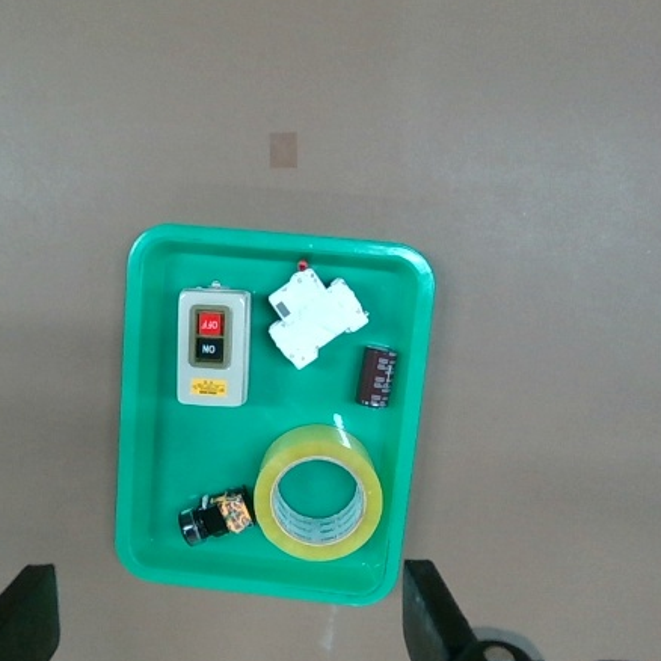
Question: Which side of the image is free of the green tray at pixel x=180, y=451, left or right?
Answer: Right

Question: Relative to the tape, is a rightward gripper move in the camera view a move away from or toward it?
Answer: Toward

